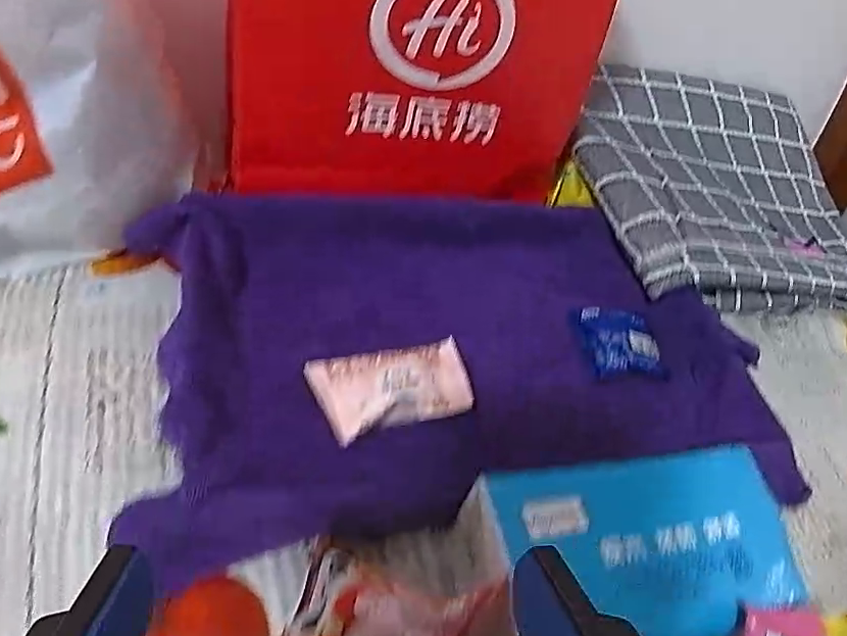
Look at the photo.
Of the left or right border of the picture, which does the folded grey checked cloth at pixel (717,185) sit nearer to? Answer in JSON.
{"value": "right"}
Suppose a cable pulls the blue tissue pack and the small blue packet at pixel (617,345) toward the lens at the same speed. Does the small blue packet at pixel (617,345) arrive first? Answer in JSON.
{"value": "no"}
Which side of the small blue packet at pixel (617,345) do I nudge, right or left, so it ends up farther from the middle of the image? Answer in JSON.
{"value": "left"}
